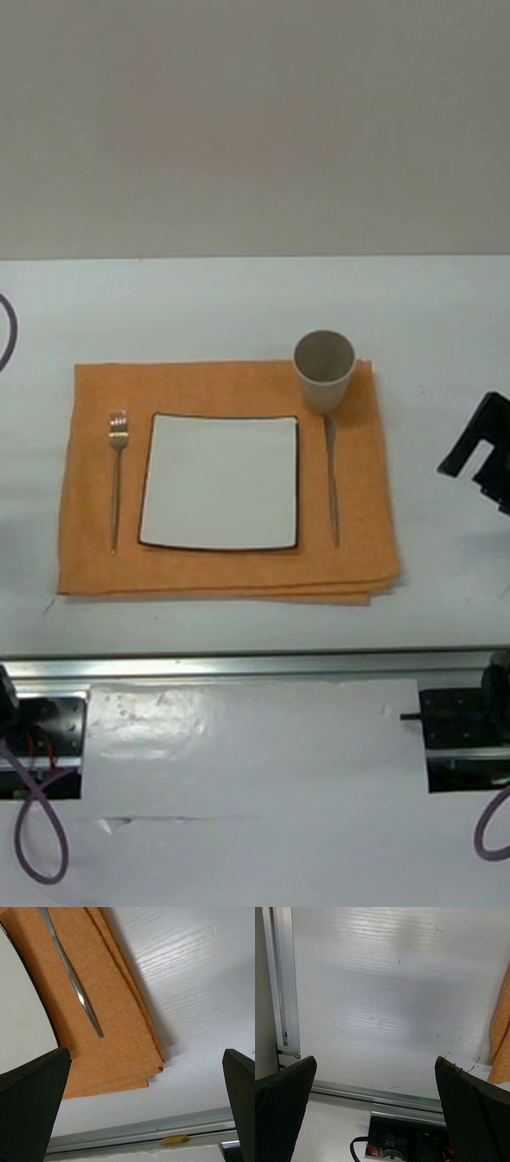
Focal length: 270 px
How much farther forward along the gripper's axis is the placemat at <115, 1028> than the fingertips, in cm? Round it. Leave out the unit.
12
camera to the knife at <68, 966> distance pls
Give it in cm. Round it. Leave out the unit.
34
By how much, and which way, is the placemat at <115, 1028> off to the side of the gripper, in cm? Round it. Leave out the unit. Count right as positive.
-4
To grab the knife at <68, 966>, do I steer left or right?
left
